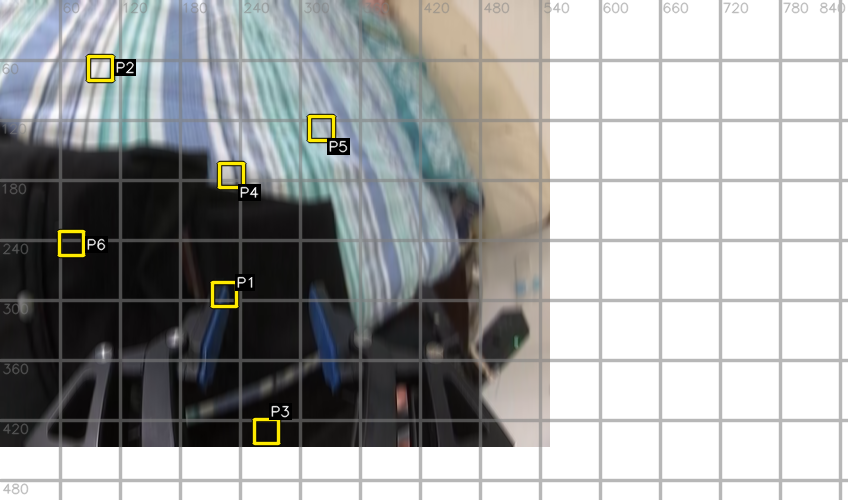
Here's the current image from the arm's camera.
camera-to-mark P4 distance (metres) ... 0.25
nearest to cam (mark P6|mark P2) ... mark P6
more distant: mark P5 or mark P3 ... mark P5
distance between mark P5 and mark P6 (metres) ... 0.38
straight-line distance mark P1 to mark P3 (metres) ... 0.24
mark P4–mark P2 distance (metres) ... 0.20
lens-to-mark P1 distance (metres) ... 0.11
